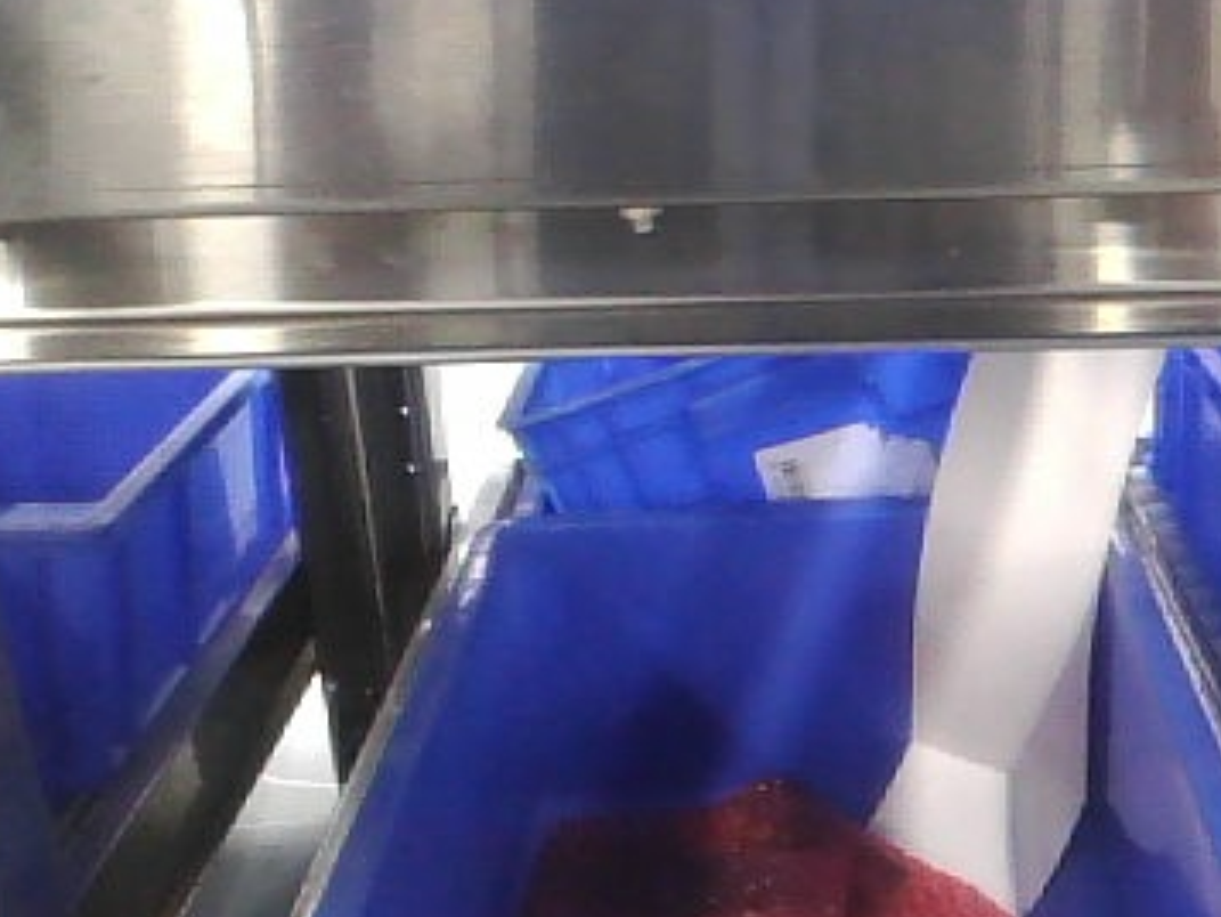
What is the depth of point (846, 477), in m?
0.974
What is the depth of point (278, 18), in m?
0.306
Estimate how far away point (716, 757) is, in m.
0.958
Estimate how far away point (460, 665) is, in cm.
79.4
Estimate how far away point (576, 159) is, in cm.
31.5
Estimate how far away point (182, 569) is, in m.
1.078
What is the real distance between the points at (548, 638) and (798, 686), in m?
0.142
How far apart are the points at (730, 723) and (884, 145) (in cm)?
69.7
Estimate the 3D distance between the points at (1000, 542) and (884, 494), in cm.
9.4
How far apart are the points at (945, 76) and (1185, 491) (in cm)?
105.6
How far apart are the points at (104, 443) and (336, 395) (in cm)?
30.6
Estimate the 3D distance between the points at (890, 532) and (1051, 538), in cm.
9.5
